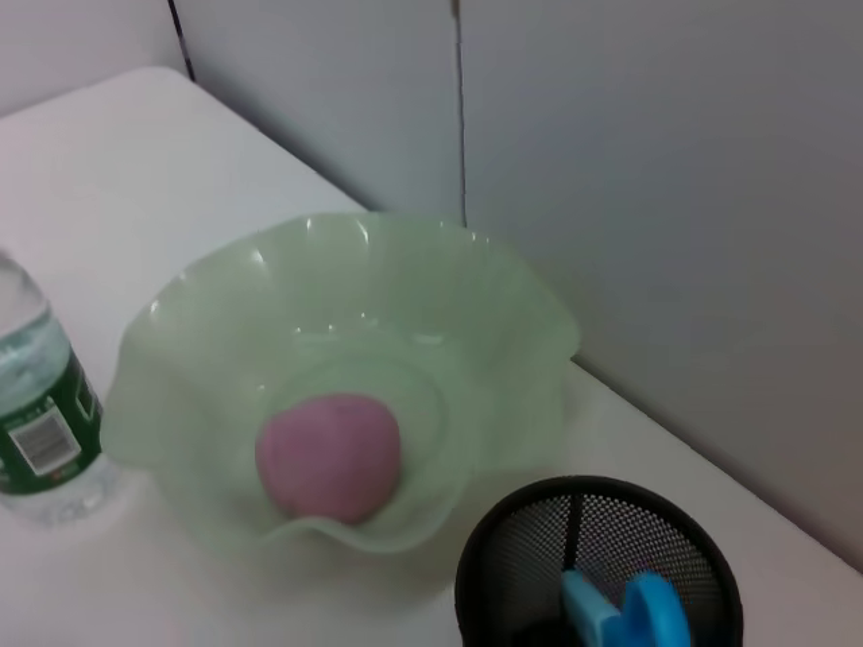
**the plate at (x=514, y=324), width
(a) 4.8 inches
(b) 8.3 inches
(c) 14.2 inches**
(b)

